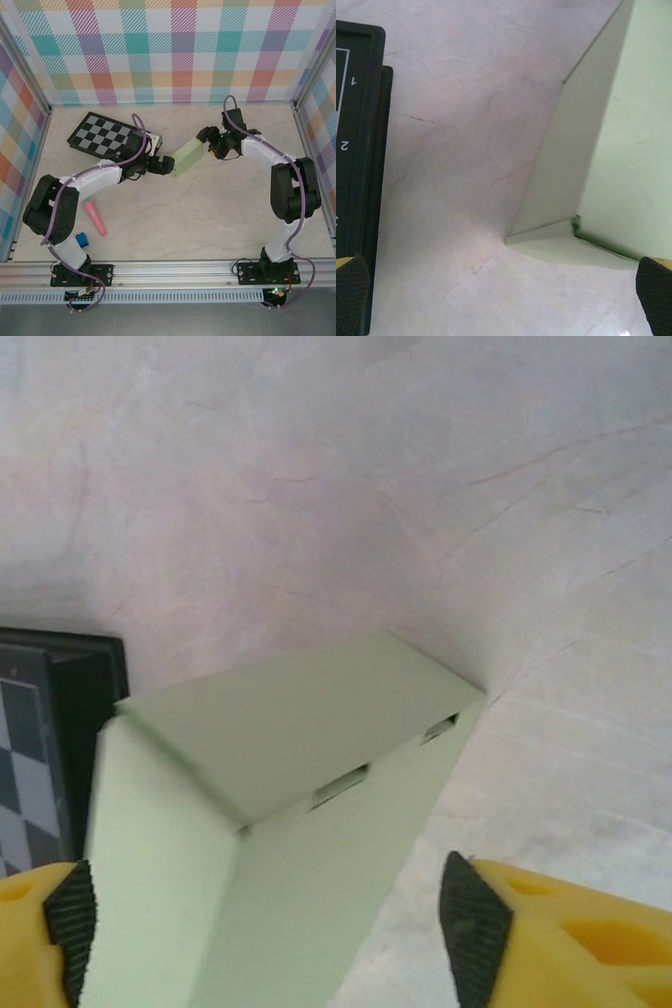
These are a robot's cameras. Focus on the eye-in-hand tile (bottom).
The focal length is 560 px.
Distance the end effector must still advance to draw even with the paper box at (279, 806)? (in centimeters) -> 1.2 centimeters.
